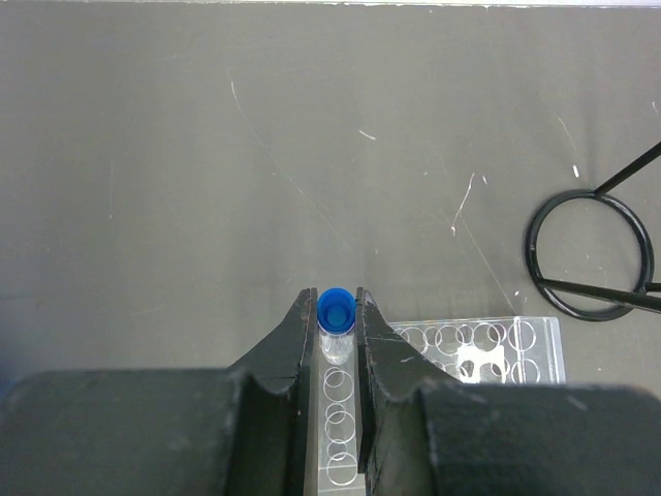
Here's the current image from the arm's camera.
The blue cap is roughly 12 mm across.
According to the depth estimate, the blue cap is 127 mm from the camera.
